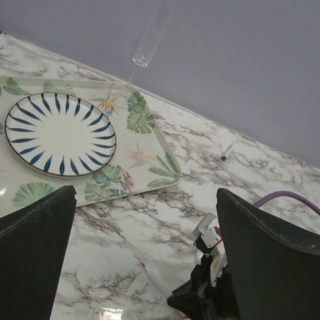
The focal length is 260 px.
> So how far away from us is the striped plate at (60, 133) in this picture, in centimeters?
around 50.0 cm
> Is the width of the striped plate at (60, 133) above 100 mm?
yes
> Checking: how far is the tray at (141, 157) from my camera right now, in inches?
around 22.5 in
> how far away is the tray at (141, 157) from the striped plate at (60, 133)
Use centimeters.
around 17.2 cm
